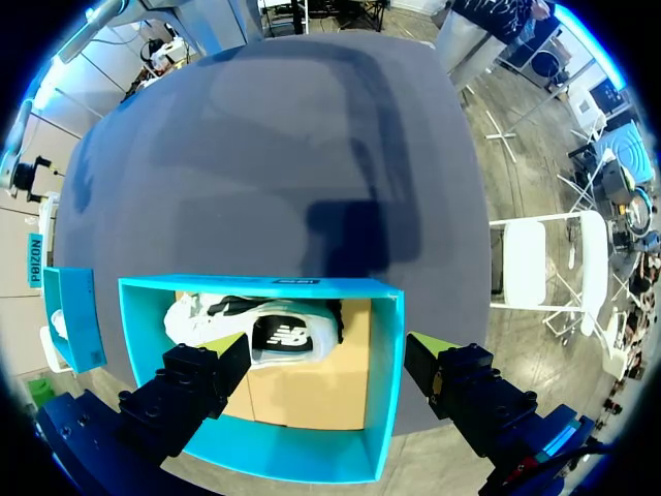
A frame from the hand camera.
Between the spot at pixel column 494, row 133 and the box @ column 382, row 362, how far is it? Roughly is fine. Spell it out.
Answer:
One hundred eighty-five centimetres.
Along the viewing direction, how far away is the spot at pixel column 242, row 391? Roughly is fine. Spell it out.
Answer:
Thirty-two centimetres.
does the camera sit more than 40 centimetres from the shoe @ column 263, row 331
Answer:
No.
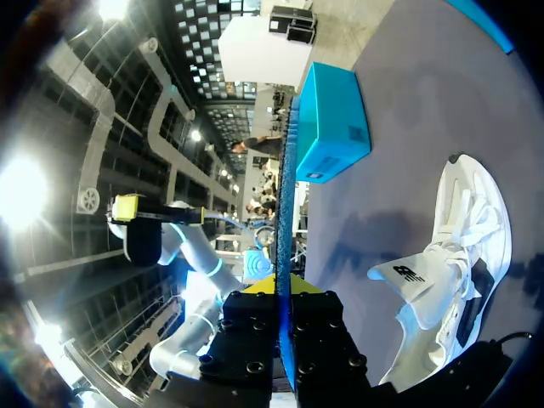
Between the spot at pixel column 240, row 90 and the spot at pixel column 342, row 71, how far is it? Roughly is fine. Spell it out.
Answer:
Seven hundred fifty-two centimetres.
Along the viewing direction, how far away is the spot at pixel column 342, row 71? Roughly is fine. Spell it out.
Answer:
Forty-one centimetres.
does the camera sit more than 400 centimetres from the spot at pixel column 245, row 130
Answer:
Yes.
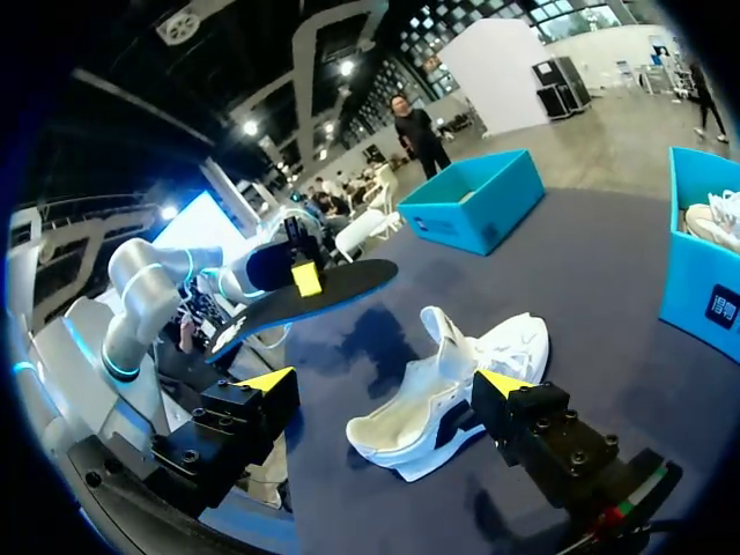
Between the spot at pixel column 520, row 422 and the shoe @ column 457, row 386, how far is it? Roughly is fine. Spell it out.
Answer:
Eighteen centimetres.
Along the viewing direction, how far away is the spot at pixel column 337, row 125? Roughly is fine. Spell it out.
Answer:
Six hundred fifty-six centimetres.
does the camera sit more than 20 centimetres from the spot at pixel column 540, row 198
Answer:
Yes.
